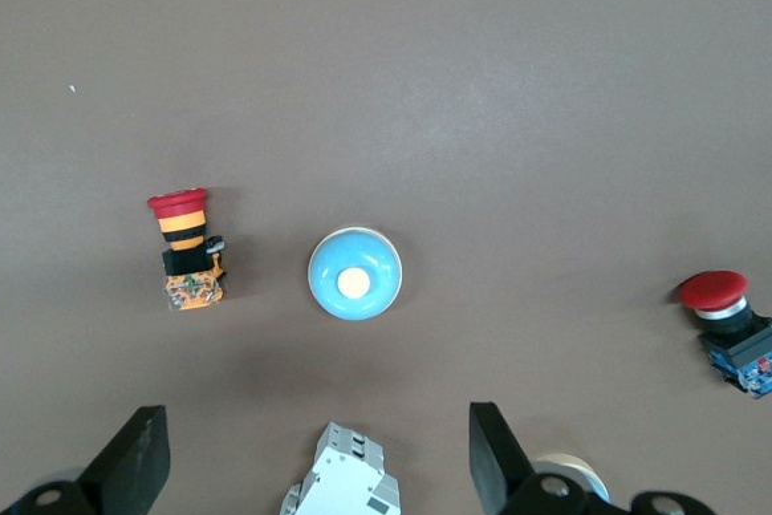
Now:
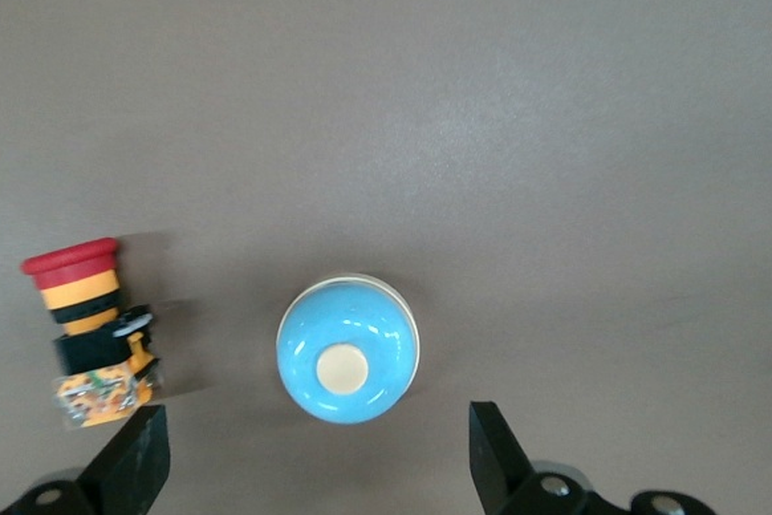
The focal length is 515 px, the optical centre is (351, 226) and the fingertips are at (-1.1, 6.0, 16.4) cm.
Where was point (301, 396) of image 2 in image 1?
[324, 299]
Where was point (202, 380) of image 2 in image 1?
[255, 288]
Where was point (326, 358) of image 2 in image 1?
[344, 275]
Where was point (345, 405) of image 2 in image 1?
[352, 307]
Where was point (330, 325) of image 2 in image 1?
[347, 256]
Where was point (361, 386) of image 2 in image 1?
[364, 295]
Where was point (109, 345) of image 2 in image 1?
[202, 258]
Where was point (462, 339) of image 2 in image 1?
[429, 276]
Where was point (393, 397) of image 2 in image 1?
[383, 306]
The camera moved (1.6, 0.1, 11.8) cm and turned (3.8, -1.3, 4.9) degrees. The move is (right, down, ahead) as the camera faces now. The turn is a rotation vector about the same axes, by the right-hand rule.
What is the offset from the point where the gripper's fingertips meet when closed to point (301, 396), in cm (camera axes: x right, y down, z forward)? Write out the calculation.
In image 1: (324, 299)
Lens distortion: small
Corrected for the turn = (324, 299) rotated by (-3.8, 1.3, -4.9) degrees = (343, 336)
Disparity in y = 336 - 396 = -60 px
Pixels from centre = 336 - 226 = 110 px
Depth = (focal length × move down - pixels from centre × move ahead) / disparity = (515 × 0.1 - 110 × 11.8) / (-60) = (51.5 - 1298) / (-60) = -1246.5 / (-60) = 20.8 cm
Right of the camera = (x - centre x) × depth / focal length = (301 - 351) × 20.8 / 515 = -2.0 cm
Down from the camera = (y - centre y) × depth / focal length = (396 - 226) × 20.8 / 515 = 6.9 cm
Offset = (right, down, depth) - fingertips = (-2.0, 6.9, 20.8) - (-1.1, 6.0, 16.4) = (-0.9, 0.9, 4.4) cm
Between the fingers? no
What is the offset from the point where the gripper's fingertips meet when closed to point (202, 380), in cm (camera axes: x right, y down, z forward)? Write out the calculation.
In image 1: (255, 288)
Lens distortion: small
Corrected for the turn = (255, 288) rotated by (-3.8, 1.3, -4.9) degrees = (273, 330)
Disparity in x = 273 - 202 = 71 px
Pixels from centre = 273 - 351 = -78 px
Depth = (focal length × move right - pixels from centre × move ahead) / disparity = (515 × 1.6 - (-78) × 11.8) / 71 = (824 - (-920.4)) / 71 = 1744.4 / 71 = 24.6 cm
Right of the camera = (x - centre x) × depth / focal length = (202 - 351) × 24.6 / 515 = -7.1 cm
Down from the camera = (y - centre y) × depth / focal length = (380 - 226) × 24.6 / 515 = 7.4 cm
Offset = (right, down, depth) - fingertips = (-7.1, 7.4, 24.6) - (-1.1, 6.0, 16.4) = (-6.0, 1.4, 8.2) cm
Between the fingers? no
